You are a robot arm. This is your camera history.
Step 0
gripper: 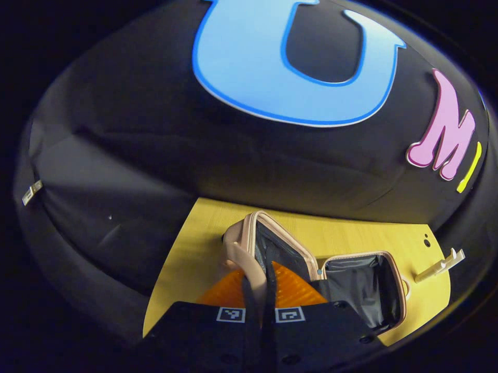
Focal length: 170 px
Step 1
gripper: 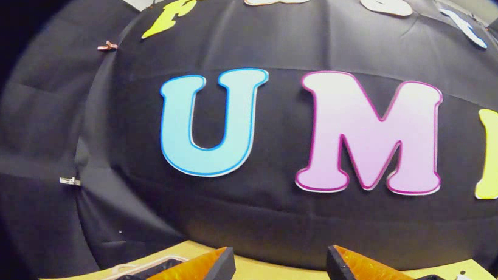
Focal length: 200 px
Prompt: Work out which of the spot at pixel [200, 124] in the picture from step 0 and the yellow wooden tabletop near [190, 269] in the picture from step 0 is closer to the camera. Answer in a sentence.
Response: The spot at pixel [200, 124] in the picture from step 0 is nearer the lens.

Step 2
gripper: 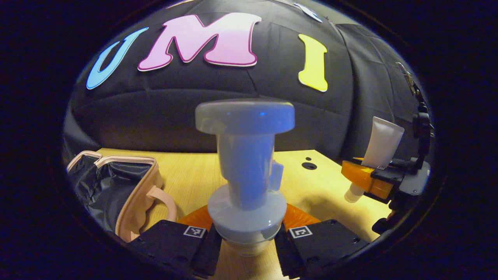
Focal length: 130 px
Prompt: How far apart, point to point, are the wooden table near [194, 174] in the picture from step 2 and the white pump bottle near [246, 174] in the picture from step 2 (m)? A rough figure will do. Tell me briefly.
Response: Close to 0.30 m.

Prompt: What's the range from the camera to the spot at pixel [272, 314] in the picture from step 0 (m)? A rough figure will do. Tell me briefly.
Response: Approximately 0.06 m.

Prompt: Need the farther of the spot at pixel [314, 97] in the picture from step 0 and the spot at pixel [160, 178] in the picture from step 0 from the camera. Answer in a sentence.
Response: It would be the spot at pixel [160, 178] in the picture from step 0.

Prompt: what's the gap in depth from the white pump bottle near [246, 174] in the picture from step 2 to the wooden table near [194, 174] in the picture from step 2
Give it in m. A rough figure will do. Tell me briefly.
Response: Around 0.25 m deeper.

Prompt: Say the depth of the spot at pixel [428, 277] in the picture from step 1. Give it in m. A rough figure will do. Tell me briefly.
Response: About 0.04 m.

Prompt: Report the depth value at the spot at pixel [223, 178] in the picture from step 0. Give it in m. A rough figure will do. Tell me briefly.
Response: 0.36 m, roughly.

